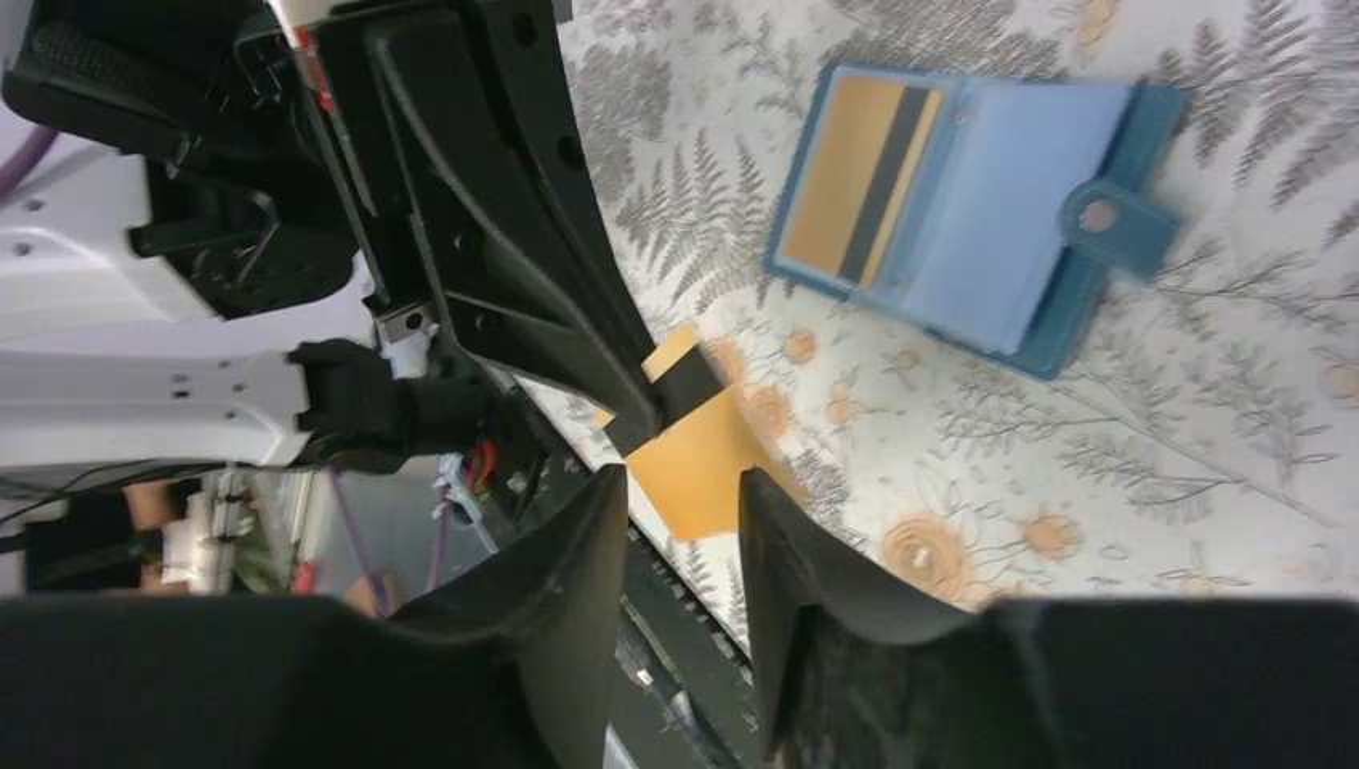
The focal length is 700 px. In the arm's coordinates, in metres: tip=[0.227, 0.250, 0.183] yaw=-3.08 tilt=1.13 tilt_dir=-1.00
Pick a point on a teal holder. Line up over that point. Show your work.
Teal holder: at (1034, 193)
Going straight down, the gripper lands at: (1010, 449)
Offset right in the image: about 0.019 m
Offset up in the image: about 0.093 m
Image right, in the arm's axes = (cos(yaw), sin(yaw)) = (cos(-3.08), sin(-3.08)) = (-0.998, -0.062)
Image up, in the arm's axes = (-sin(yaw), cos(yaw)) = (0.062, -0.998)
Move = offset right * image right + offset up * image up = 0.019 * (-0.998, -0.062) + 0.093 * (0.062, -0.998) = (-0.013, -0.094) m
Goal = tip + move = (0.227, 0.250) + (-0.013, -0.094) = (0.214, 0.156) m
Length of the move = sqrt((-0.013)^2 + (-0.094)^2) = 0.095 m
Lined up already (within 0.02 m)? 0.095 >= 0.02, so no
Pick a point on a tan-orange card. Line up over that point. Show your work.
Tan-orange card: at (715, 462)
Going straight down, the gripper lands at: (1010, 449)
Offset right in the image: about -0.021 m
Offset up in the image: about 0.001 m
Image right, in the arm's axes = (cos(yaw), sin(yaw)) = (cos(-3.08), sin(-3.08)) = (-0.998, -0.062)
Image up, in the arm's axes = (-sin(yaw), cos(yaw)) = (0.062, -0.998)
Move = offset right * image right + offset up * image up = -0.021 * (-0.998, -0.062) + 0.001 * (0.062, -0.998) = (0.021, 0.000) m
Goal = tip + move = (0.227, 0.250) + (0.021, 0.000) = (0.248, 0.250) m
Length of the move = sqrt(0.021^2 + 0.000^2) = 0.021 m
Lined up already (within 0.02 m)? 0.021 >= 0.02, so no
